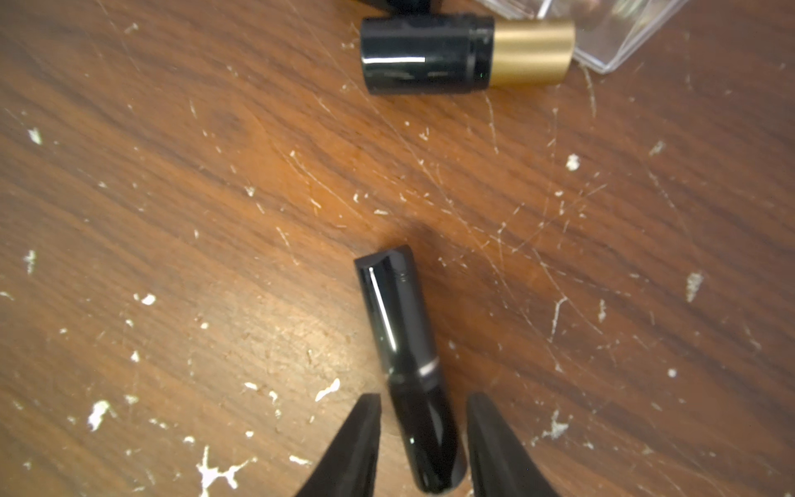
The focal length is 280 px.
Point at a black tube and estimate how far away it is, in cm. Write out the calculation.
Pixel: (423, 54)
Edge pixels: (361, 55), (492, 52)
Apparent span = sqrt((492 - 361)^2 + (55 - 52)^2) = 131 px
True span: about 4.2 cm
Depth = focal length * true span / apparent span = 280 * 4.2 / 131 = 9.0 cm
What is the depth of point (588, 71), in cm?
10.5
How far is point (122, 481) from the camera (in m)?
0.124
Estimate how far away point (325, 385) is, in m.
0.115
